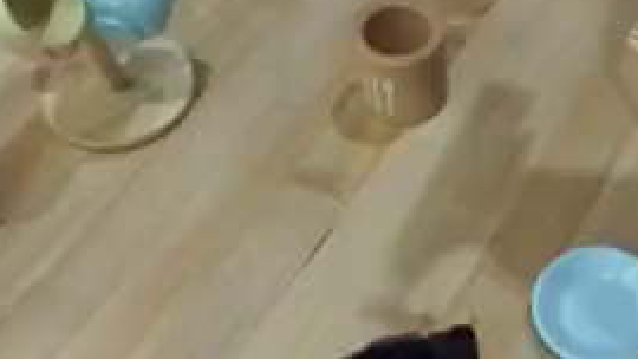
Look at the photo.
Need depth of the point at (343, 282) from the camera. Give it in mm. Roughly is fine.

520 millimeters

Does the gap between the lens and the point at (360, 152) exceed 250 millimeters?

Yes

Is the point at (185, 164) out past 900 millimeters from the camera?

No

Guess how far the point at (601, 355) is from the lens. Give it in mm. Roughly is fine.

455 millimeters

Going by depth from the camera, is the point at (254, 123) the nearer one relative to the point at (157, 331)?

No

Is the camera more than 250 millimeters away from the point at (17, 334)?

Yes

